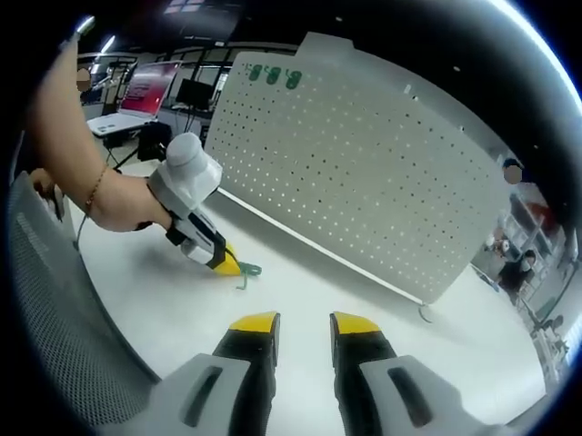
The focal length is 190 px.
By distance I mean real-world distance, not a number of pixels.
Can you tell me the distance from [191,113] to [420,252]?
270.1 centimetres

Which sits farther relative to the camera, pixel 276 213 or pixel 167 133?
pixel 167 133

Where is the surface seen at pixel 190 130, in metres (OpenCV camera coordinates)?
(-1.345, -1.115, 1.831)

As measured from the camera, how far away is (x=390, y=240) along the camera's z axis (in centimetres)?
36.3

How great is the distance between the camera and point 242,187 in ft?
1.451

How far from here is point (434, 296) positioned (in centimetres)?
36.5

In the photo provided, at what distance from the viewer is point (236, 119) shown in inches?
15.22

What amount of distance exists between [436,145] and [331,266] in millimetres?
323

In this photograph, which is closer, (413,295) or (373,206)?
(373,206)

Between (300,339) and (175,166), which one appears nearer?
(175,166)

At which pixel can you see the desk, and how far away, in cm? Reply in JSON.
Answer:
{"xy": [300, 282], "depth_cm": 32.0}

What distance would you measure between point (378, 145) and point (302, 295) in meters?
0.294

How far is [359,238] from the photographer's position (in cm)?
38.5

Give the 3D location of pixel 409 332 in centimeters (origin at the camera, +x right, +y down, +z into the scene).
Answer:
(21.1, 21.7, 29.0)

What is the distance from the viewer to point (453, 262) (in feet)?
1.062

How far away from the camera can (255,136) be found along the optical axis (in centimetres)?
38.6

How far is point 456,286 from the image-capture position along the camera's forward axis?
1.828 feet

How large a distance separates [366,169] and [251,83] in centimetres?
32.2
